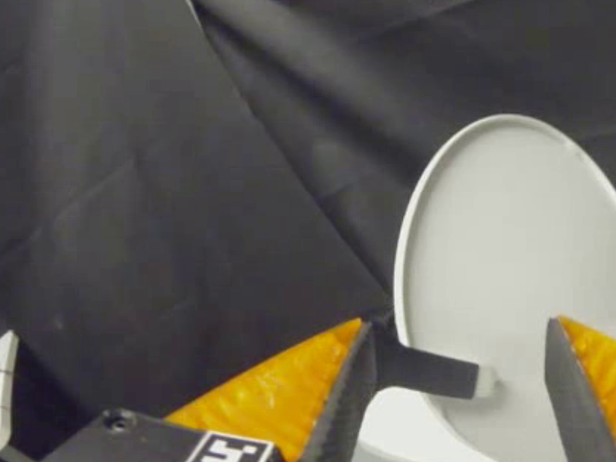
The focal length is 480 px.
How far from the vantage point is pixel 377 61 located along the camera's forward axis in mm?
1044

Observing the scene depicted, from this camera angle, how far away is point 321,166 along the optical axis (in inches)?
51.77

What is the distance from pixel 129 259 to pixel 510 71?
3.611 ft

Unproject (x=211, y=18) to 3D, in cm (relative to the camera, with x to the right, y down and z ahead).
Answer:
(-30.2, -62.7, 116.6)

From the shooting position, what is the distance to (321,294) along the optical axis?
1399 millimetres

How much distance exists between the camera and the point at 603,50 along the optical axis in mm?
712

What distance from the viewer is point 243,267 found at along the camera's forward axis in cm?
133.6

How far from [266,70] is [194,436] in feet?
4.12

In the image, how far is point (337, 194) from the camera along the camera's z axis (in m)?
1.33

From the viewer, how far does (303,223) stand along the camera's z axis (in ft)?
4.40

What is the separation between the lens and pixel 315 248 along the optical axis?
1362 mm

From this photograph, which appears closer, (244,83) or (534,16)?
(534,16)

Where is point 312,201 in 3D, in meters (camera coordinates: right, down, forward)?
(0.012, -0.093, 1.330)

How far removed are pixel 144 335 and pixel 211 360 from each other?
0.700 feet

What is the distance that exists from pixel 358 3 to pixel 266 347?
109.3 centimetres

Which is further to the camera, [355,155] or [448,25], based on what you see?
[355,155]

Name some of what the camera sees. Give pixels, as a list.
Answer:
- black strap [429,371]

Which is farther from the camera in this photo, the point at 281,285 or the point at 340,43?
the point at 281,285
